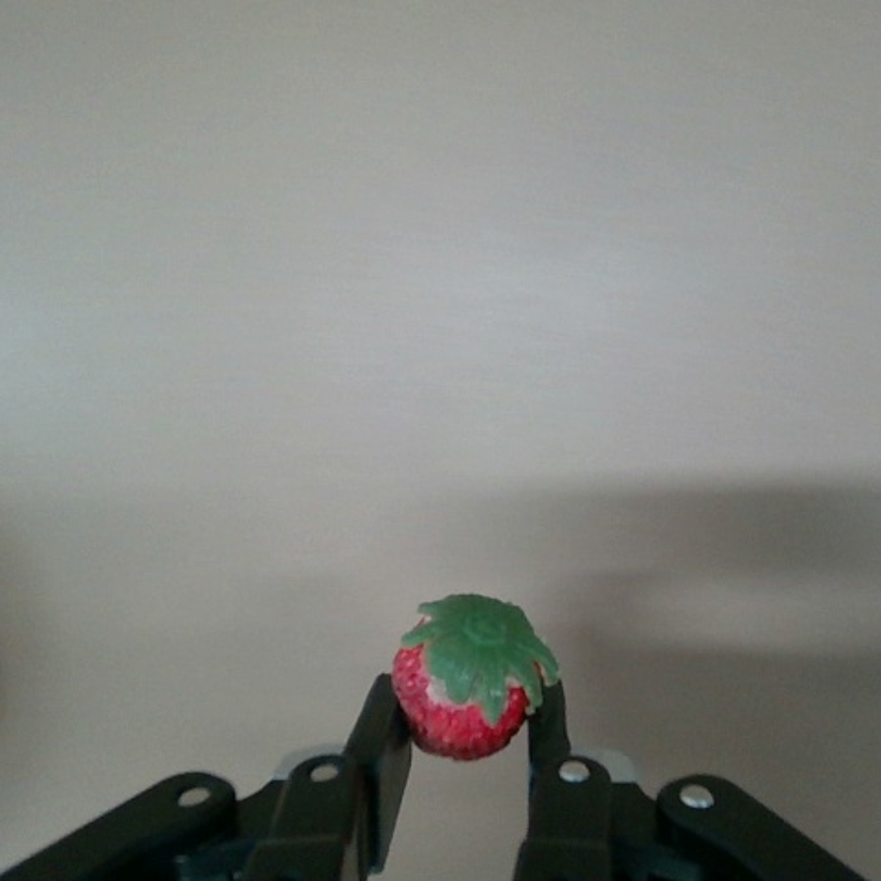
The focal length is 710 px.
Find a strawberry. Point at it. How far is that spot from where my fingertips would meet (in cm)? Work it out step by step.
Where the fingertips would meet: at (465, 717), depth ≈ 16.4 cm
Strawberry: at (470, 670), depth ≈ 13.9 cm
Ahead = object depth - fingertip depth = 13.9 - 16.4 = -2.5 cm
Right of the fingertips ≈ 0.3 cm
Down from the fingertips ≈ -1.9 cm
Total distance = √(ahead² + right² + down²) = √((-2.5)² + 0.3² + (-1.9)²) = 3.2 cm
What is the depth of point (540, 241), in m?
0.231
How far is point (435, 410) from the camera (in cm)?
24.1
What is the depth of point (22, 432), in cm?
27.3
